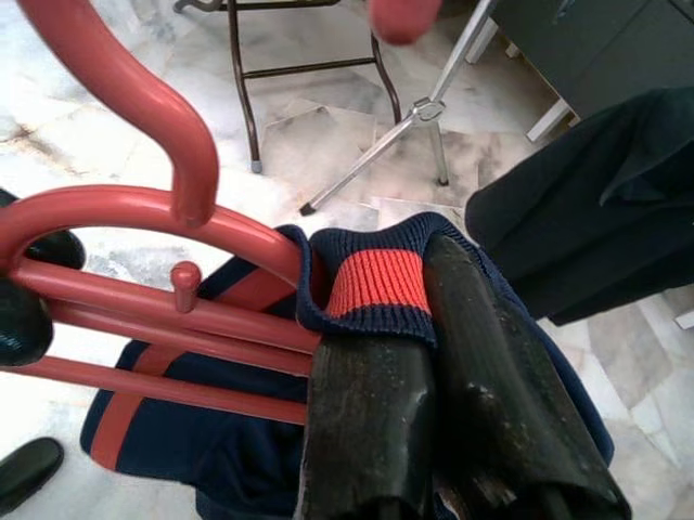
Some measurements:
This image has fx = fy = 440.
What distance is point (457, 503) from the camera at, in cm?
6.1 centimetres.
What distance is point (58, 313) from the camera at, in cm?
11.0 centimetres.
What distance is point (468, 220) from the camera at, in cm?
70.9 centimetres.
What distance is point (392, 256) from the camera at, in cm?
7.5 centimetres.
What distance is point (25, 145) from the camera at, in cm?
92.9 centimetres.
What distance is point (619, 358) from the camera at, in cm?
111.4 centimetres.
